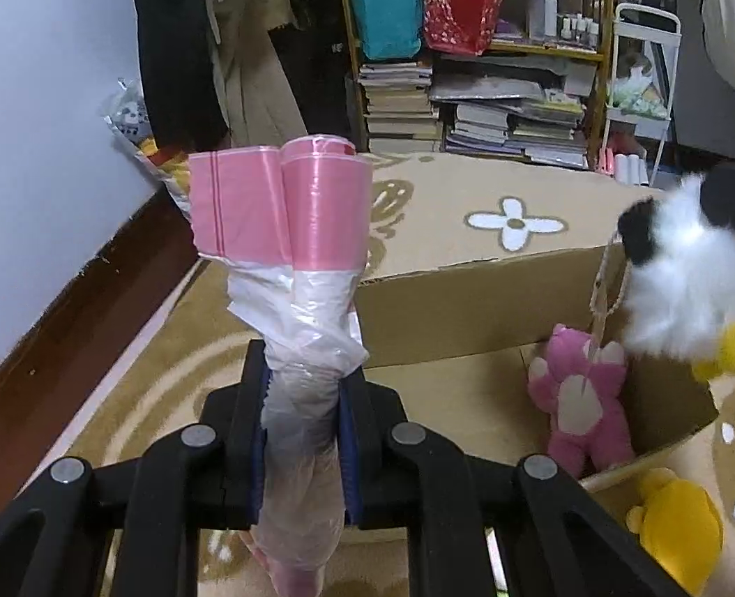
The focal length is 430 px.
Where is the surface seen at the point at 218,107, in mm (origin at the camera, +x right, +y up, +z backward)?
(-366, 475, -954)

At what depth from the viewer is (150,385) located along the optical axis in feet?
1.19

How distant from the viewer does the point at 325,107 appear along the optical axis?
1116 mm

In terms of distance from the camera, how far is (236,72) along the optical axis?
930 millimetres

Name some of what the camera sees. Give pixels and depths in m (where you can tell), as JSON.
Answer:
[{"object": "white toy", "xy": [691, 268]}, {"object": "box", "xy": [475, 303], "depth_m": 0.291}, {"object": "pink bear", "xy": [583, 401], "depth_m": 0.270}]

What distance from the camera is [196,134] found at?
0.95 m

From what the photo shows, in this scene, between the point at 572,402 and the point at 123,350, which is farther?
the point at 123,350

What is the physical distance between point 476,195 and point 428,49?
0.71 metres

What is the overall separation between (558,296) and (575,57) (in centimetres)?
97.0

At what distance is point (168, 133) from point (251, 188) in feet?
3.34

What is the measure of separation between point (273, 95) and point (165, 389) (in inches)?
34.93

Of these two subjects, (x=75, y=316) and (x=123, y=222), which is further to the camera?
(x=123, y=222)

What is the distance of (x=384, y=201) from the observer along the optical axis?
20.24 inches

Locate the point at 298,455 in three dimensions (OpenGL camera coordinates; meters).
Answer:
(-0.016, -0.038, -0.098)

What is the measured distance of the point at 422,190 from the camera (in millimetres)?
517

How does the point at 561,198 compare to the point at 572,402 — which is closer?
the point at 572,402

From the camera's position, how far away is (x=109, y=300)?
1070 millimetres

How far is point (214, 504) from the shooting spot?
2.62 inches
